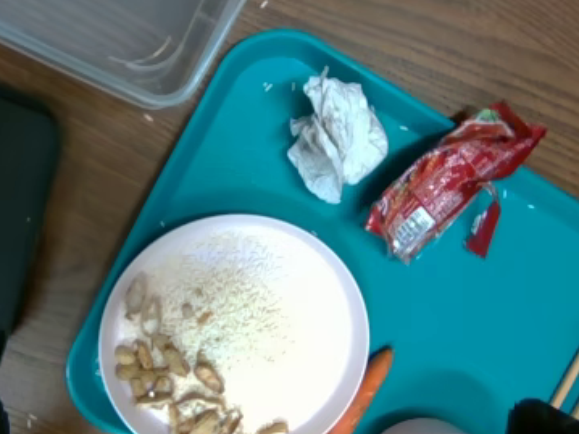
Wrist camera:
**Question:** If I put my fingers on the right side of the red wrapper at 479,152, from the camera's view, are they between the red wrapper at 479,152 and the white tissue at 337,152?
[a] no
[b] yes
**Answer:** a

**Question:** Want the red wrapper at 479,152 farther from the image centre? Push it from which side, left or right?
[a] right
[b] left
**Answer:** b

**Question:** Were the white tissue at 337,152 dragged directly toward the gripper, would it drift left or right in this view?
[a] left
[b] right
**Answer:** a

